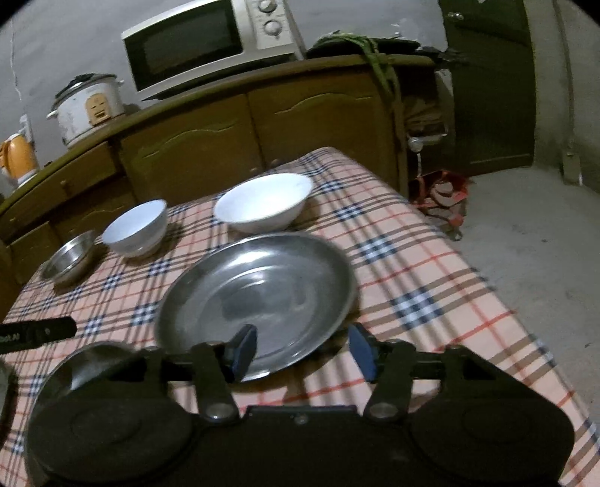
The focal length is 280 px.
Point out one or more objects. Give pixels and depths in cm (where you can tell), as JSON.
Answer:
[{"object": "concrete floor", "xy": [524, 244], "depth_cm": 87.9}, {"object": "orange kettle", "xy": [16, 155]}, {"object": "microwave", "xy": [209, 41], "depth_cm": 53.5}, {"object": "rice cooker", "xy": [87, 106], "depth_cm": 60.0}]

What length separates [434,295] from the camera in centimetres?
24.1

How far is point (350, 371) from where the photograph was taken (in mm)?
205

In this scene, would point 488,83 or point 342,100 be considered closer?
point 342,100

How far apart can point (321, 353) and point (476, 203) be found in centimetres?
131.2

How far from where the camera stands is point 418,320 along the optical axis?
0.226 m

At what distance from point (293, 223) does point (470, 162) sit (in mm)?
1436

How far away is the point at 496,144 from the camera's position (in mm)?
1269

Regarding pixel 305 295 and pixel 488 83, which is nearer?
pixel 305 295

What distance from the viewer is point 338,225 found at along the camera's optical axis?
37.4cm

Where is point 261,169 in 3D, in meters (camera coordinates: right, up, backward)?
(-0.104, 0.240, -0.693)

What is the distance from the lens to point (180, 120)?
1.926ft

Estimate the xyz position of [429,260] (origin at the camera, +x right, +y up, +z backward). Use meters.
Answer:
(0.137, 0.002, -0.276)

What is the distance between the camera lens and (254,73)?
0.552m

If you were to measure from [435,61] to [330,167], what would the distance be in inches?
19.15

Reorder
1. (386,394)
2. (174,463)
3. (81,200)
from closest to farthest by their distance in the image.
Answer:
(174,463) < (386,394) < (81,200)

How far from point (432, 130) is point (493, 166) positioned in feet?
3.033

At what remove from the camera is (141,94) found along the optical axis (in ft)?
1.897
